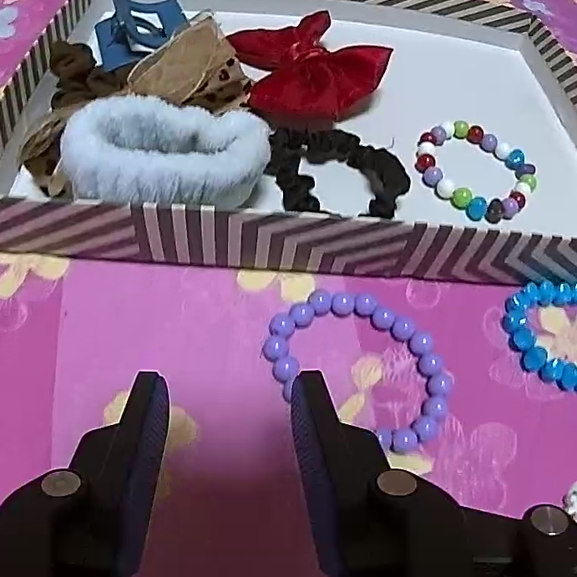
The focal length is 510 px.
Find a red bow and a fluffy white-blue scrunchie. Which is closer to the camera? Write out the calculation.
Red bow: pixel (312, 83), depth ≈ 25.7 cm
Fluffy white-blue scrunchie: pixel (113, 136), depth ≈ 19.1 cm
Depths: 19.1 < 25.7
Closer: fluffy white-blue scrunchie
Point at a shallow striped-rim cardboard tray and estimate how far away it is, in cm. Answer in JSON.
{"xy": [6, 223], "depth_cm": 19.2}
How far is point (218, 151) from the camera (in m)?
0.199
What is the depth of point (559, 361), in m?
0.173
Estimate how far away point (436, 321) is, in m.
0.196
